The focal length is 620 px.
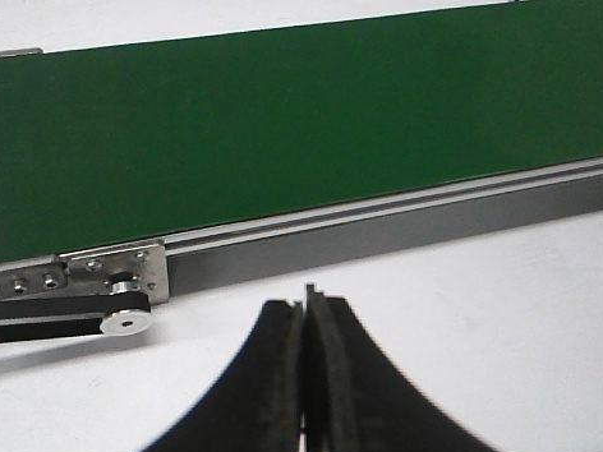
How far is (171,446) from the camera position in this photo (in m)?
0.072

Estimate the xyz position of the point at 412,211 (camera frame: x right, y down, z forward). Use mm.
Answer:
(68, -9, 386)

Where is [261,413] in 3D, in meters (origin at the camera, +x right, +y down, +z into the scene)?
(-0.005, 0.023, 0.080)

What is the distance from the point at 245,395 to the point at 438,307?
334 millimetres

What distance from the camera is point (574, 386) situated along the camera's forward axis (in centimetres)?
38.4

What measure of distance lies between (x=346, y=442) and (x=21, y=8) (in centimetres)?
54.4

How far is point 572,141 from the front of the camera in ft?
1.310

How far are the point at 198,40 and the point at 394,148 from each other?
153 mm

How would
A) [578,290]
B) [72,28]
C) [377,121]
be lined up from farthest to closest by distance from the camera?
[72,28]
[578,290]
[377,121]

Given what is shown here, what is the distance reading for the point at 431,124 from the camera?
396mm

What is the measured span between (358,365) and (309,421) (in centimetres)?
2.2

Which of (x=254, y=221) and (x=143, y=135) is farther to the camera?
(x=143, y=135)

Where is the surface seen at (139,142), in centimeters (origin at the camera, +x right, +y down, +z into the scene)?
(-9.5, -4.9, 36.7)

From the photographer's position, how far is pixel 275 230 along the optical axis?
359mm

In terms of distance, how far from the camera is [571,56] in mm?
442

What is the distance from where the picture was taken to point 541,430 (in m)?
0.368

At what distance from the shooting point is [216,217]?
0.344 m

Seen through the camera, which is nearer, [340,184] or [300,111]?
[340,184]

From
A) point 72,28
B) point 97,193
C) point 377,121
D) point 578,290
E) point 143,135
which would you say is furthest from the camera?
point 72,28

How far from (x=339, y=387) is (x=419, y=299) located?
0.327 m

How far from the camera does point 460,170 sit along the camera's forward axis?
37.8 cm

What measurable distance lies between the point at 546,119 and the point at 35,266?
0.319 metres

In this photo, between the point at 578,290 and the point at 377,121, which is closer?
the point at 377,121
